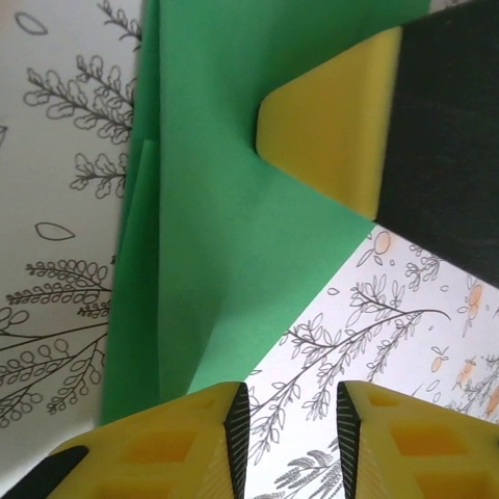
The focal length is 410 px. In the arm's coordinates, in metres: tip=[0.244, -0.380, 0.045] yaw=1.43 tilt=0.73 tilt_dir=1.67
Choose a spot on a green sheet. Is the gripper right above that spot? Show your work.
Green sheet: pixel (253, 243)
Where the gripper would land: (227, 351)
Gap right in the picture ≈ 0.010 m
Gap up in the picture ≈ 0.030 m
Picture right, in the arm's axes = (cos(yaw), sin(yaw)) = (cos(1.43), sin(1.43)) = (0.140, 0.990)
Picture up, in the arm's axes = (-sin(yaw), cos(yaw)) = (-0.990, 0.140)
Move = gap right × picture right + gap up × picture up = 0.010 × (0.140, 0.990) + 0.030 × (-0.990, 0.140) = (-0.028, 0.014) m
Target = tip + move = (0.244, -0.380) + (-0.028, 0.014) = (0.216, -0.366) m
Distance to move = √((-0.028)² + 0.014²) = 0.031 m
Lined up (within 0.02 m)? 0.031 ≥ 0.02, so no
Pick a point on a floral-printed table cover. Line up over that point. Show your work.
Floral-printed table cover: pixel (43, 80)
Where the gripper would land: (227, 351)
Gap right in the picture ≈ -0.034 m
Gap up in the picture ≈ 0.070 m
Picture right, in the arm's axes = (cos(yaw), sin(yaw)) = (cos(1.43), sin(1.43)) = (0.140, 0.990)
Picture up, in the arm's axes = (-sin(yaw), cos(yaw)) = (-0.990, 0.140)
Move = gap right × picture right + gap up × picture up = -0.034 × (0.140, 0.990) + 0.070 × (-0.990, 0.140) = (-0.074, -0.024) m
Target = tip + move = (0.244, -0.380) + (-0.074, -0.024) = (0.170, -0.404) m
Distance to move = √((-0.074)² + (-0.024)²) = 0.078 m
Lined up already (within 0.02 m)? 0.078 ≥ 0.02, so no
